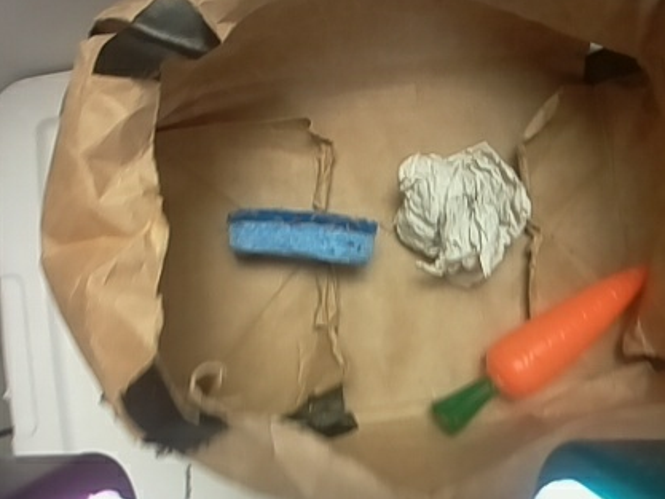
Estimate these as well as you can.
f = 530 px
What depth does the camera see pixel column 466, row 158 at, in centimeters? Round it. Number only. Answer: 26
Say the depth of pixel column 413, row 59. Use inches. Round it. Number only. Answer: 11
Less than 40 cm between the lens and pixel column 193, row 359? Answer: yes
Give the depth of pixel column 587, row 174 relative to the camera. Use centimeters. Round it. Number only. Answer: 28
